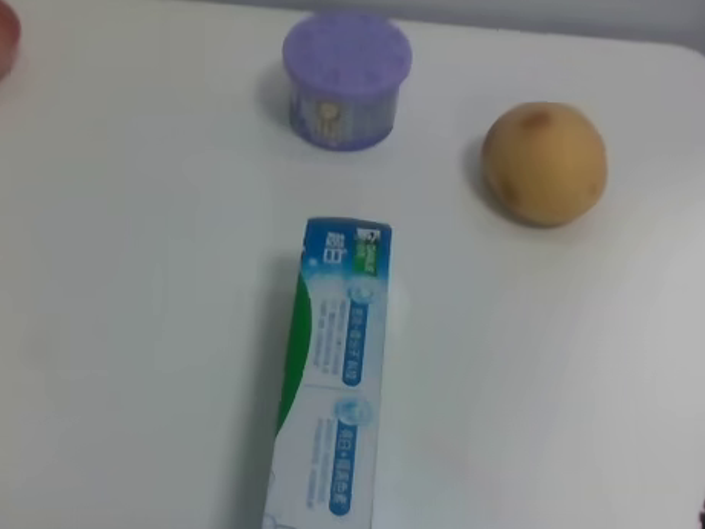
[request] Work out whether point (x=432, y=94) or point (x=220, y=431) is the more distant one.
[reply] From the camera's viewpoint, the farther of point (x=432, y=94) and point (x=220, y=431) is point (x=432, y=94).
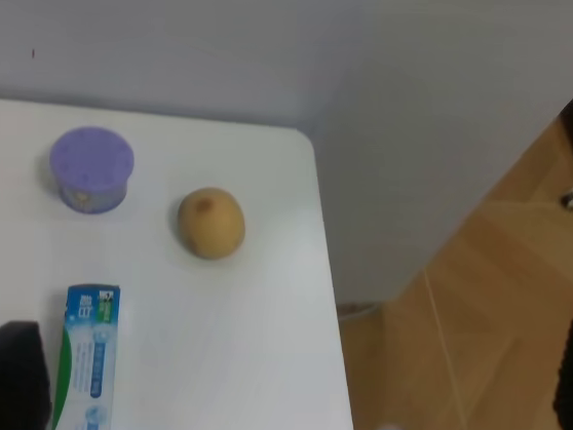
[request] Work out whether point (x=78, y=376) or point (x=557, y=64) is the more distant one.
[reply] From the camera's viewpoint, the farther of point (x=78, y=376) and point (x=557, y=64) is point (x=557, y=64).
